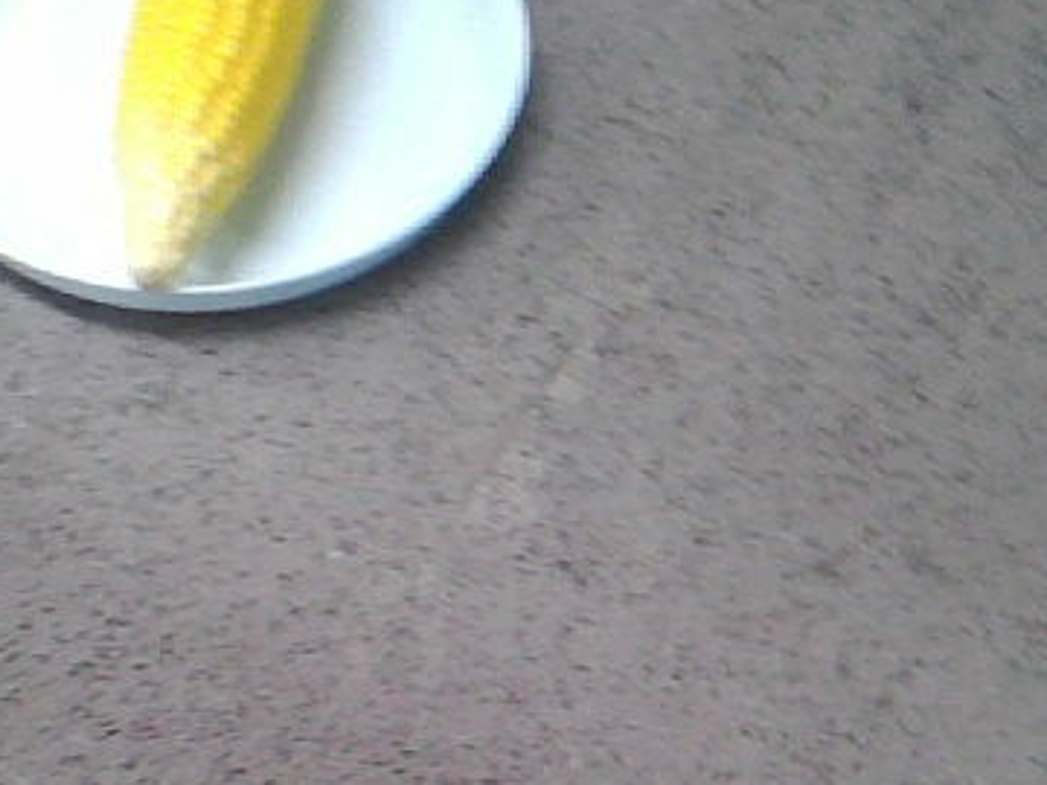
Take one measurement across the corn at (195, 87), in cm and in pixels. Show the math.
Actual span ≈ 4.5 cm
Opposite edges: (120, 65), (287, 114)
Apparent span = √((287 − 120)² + (114 − 65)²) = 174 px
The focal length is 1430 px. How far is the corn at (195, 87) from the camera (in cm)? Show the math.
Distance from the camera = focal length × actual span / apparent span = 1430 × 4.5 / 174 = 37.0 cm
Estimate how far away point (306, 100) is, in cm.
41.6
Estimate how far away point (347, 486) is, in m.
0.357
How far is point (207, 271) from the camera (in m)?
0.381
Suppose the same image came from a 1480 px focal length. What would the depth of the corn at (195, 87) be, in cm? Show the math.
Distance from the camera = focal length × actual span / apparent span = 1480 × 4.5 / 174 = 38.3 cm
